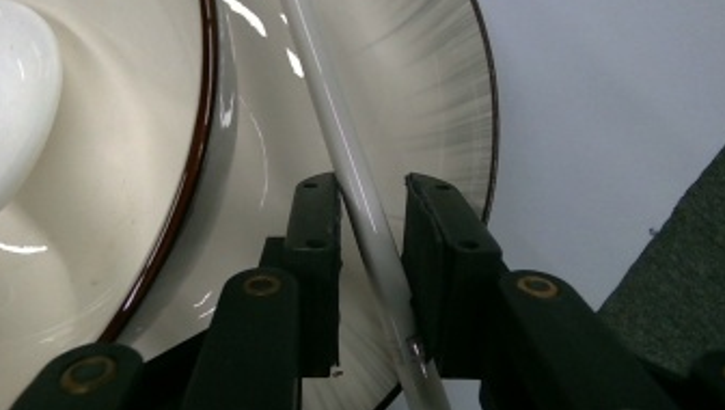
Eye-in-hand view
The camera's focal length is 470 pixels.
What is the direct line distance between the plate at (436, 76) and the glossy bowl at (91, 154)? Roughly 9.8 cm.
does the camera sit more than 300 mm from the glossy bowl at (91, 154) no
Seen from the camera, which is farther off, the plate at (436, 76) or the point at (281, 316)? The plate at (436, 76) is the farther one.
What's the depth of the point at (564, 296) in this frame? It's about 7.0 cm away.
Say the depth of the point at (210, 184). Roughly 13.2 cm.
